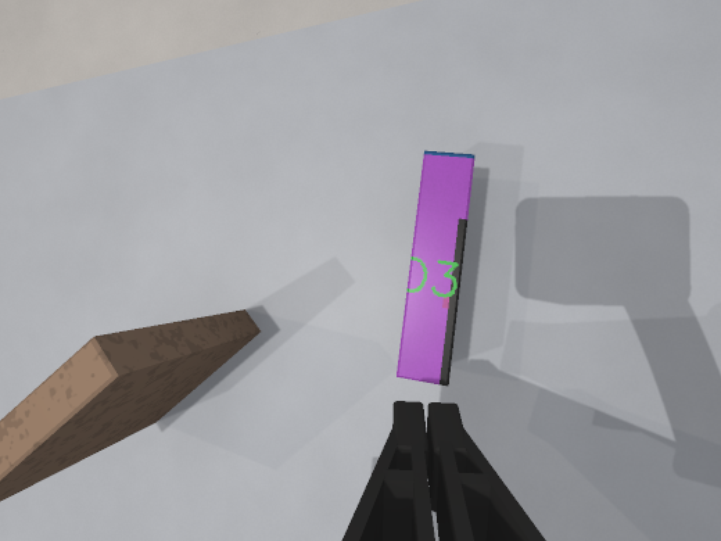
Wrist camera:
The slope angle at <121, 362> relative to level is 90 deg.
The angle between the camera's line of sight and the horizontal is 78 deg.
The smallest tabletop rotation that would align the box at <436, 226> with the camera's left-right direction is 82 deg.
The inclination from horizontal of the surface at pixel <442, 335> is 0 deg.
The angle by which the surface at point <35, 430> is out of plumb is 90 deg.
